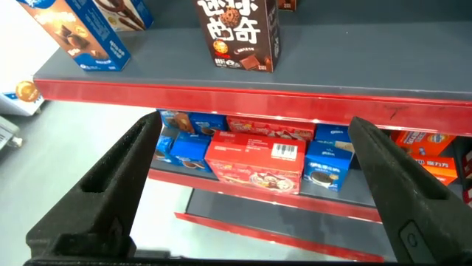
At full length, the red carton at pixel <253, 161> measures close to 9.3 inches.
